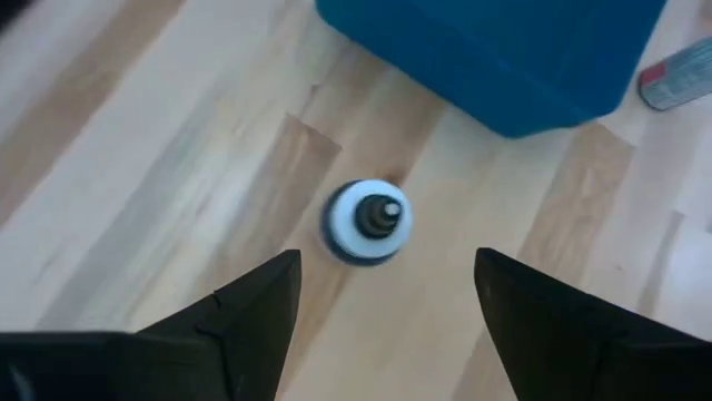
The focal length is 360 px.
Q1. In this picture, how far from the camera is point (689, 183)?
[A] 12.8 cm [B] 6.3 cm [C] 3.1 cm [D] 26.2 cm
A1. [D] 26.2 cm

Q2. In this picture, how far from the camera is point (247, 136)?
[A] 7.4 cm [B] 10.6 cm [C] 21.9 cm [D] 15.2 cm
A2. [C] 21.9 cm

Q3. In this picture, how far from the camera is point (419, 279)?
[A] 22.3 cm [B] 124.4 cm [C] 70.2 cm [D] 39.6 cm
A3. [A] 22.3 cm

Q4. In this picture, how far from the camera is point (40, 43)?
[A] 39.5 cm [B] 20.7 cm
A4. [B] 20.7 cm

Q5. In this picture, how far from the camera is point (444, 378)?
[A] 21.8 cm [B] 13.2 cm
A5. [A] 21.8 cm

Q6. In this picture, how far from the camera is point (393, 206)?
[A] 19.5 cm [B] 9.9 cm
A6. [A] 19.5 cm

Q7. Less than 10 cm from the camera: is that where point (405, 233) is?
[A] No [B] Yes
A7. [A] No

